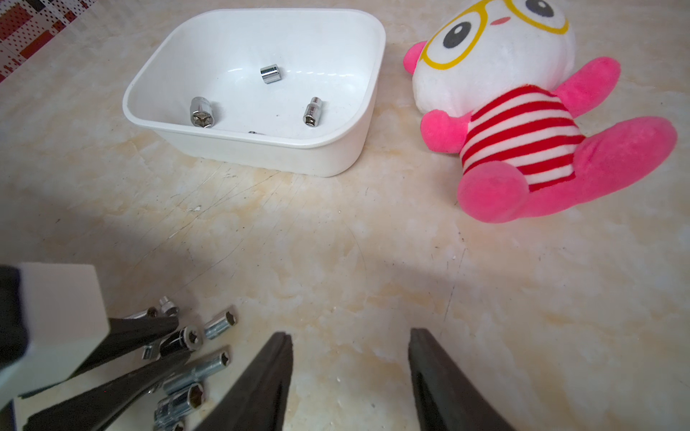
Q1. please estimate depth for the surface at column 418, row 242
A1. 21.0 centimetres

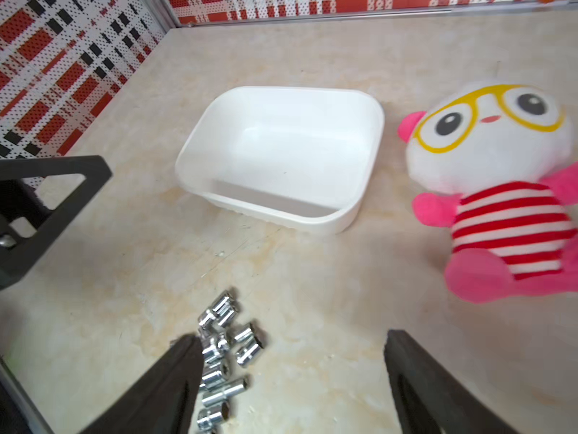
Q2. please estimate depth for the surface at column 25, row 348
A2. 34.2 centimetres

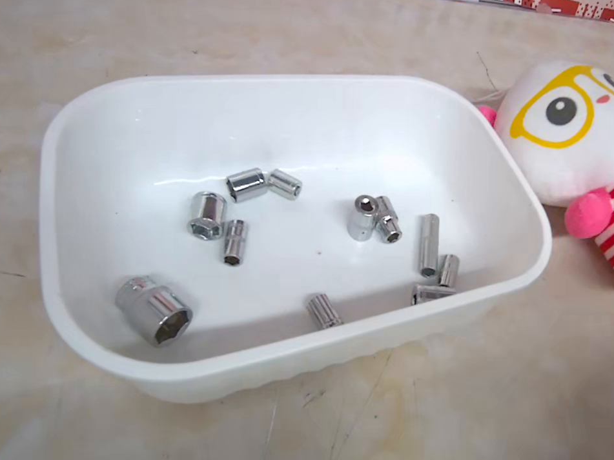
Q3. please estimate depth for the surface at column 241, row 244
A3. 27.8 centimetres

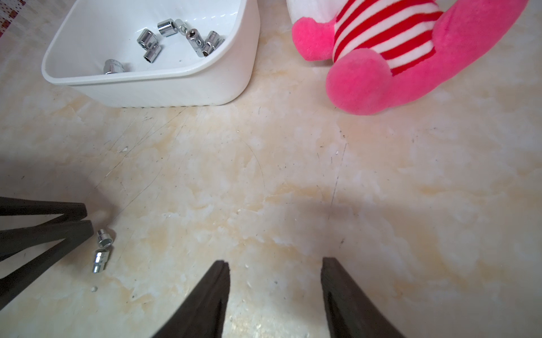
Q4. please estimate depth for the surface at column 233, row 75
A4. 19.1 centimetres

